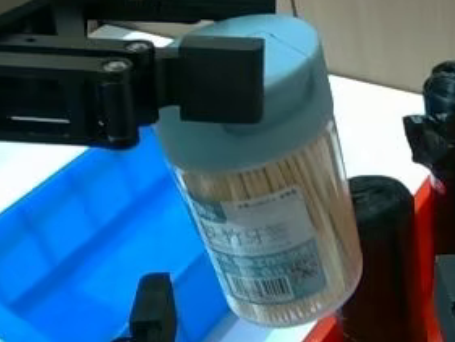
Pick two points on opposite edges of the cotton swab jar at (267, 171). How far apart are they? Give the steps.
Real size ≈ 4.5 cm
Endpoints: (180, 188), (343, 157)
Apparent size = √((343 − 180)² + (188 − 157)²) = 166 px
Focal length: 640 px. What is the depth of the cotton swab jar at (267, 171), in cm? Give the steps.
Depth = focal length × real size / apparent size = 640 × 4.5 / 166 = 17.3 cm
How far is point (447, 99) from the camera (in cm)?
35.8
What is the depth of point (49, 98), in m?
0.132
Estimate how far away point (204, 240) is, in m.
0.182
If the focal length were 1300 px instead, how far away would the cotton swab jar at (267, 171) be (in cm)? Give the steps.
Depth = focal length × real size / apparent size = 1300 × 4.5 / 166 = 35.2 cm
